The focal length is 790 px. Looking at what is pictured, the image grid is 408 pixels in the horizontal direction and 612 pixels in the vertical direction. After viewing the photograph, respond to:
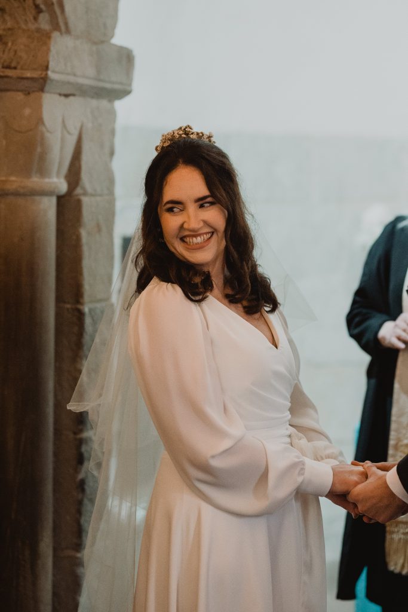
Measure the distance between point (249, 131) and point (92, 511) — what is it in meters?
3.04

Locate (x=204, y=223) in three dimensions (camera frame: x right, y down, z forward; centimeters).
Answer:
(0, -22, 207)

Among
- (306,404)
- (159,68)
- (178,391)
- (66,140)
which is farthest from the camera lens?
(159,68)

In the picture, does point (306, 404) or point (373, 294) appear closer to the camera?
point (306, 404)

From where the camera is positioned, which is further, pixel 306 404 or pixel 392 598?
pixel 392 598

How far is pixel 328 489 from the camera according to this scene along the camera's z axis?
214 centimetres

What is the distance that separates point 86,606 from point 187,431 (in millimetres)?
928

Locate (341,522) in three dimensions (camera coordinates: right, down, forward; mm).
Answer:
(896, 1411, 5117)

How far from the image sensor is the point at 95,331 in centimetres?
304

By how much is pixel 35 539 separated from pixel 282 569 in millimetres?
1213

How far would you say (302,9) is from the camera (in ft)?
16.8

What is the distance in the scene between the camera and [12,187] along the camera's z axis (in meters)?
2.71

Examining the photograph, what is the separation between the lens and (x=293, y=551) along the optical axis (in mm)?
2123

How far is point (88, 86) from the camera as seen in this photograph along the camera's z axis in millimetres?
2838

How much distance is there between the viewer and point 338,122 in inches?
213

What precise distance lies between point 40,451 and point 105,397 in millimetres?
754

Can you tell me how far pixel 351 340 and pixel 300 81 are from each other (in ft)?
6.01

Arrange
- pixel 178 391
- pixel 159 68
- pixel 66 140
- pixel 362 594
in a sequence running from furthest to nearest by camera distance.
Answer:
pixel 159 68 → pixel 362 594 → pixel 66 140 → pixel 178 391

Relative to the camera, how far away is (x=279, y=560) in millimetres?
2104

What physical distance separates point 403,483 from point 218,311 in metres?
0.75

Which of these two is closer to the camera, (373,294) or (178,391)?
(178,391)

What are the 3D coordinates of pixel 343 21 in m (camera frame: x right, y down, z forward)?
(0.92, -1.87, 5.17)

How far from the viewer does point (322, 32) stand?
5.17 m
